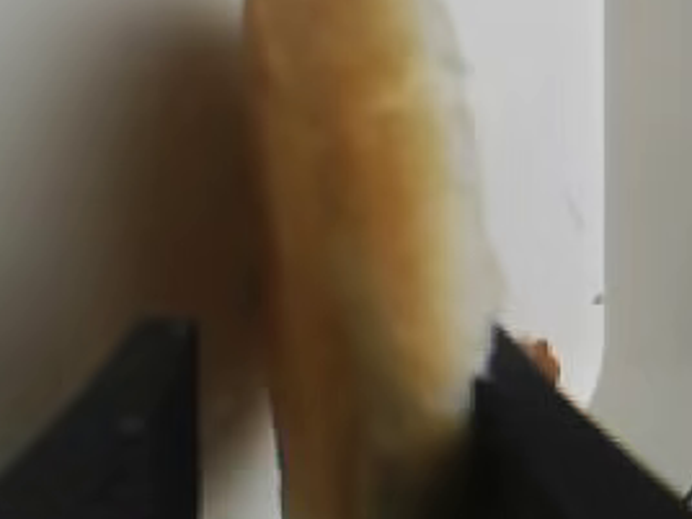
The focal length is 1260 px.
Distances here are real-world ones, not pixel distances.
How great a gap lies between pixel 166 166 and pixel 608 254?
0.404 ft

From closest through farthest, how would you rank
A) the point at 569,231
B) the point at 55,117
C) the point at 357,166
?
the point at 357,166, the point at 55,117, the point at 569,231

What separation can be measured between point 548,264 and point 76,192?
0.381 feet

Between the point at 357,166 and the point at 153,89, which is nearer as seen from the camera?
the point at 357,166

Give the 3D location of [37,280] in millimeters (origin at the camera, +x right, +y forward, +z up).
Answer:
(-39, 160, -3)

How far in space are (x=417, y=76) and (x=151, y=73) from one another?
0.231ft

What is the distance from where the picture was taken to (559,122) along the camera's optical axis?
0.797 feet

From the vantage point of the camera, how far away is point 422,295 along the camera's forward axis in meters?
0.102

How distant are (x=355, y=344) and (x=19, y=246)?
6.9 centimetres

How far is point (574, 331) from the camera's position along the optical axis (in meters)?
0.263

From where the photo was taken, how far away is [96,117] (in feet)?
0.530

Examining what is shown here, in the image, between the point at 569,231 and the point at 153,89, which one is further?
the point at 569,231

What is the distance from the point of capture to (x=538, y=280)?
9.77 inches

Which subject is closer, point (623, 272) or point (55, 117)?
point (55, 117)

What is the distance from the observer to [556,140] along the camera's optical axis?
24.3 centimetres

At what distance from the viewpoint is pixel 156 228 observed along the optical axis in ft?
0.568

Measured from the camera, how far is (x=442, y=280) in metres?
0.103

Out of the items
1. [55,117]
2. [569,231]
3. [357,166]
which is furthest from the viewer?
[569,231]

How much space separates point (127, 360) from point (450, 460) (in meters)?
0.028

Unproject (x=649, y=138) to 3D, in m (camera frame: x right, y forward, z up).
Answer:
(0.061, 0.254, 0.024)

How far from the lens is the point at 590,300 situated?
10.45 inches

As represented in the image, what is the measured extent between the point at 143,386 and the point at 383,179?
25 mm

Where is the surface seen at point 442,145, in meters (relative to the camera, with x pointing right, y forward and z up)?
(0.008, 0.104, 0.009)
